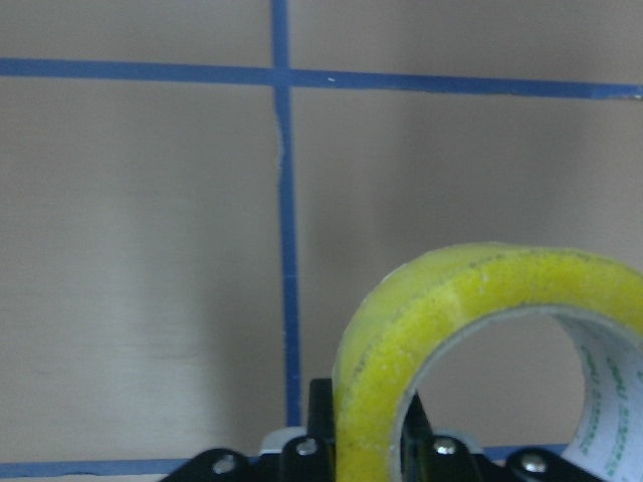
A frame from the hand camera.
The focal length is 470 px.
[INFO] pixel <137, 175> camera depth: 268 millimetres.
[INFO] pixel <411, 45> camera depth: 270 millimetres.
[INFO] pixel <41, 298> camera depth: 276 millimetres.
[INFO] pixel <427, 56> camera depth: 272 millimetres.
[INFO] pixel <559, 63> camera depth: 278 millimetres.
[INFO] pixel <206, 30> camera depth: 261 millimetres.
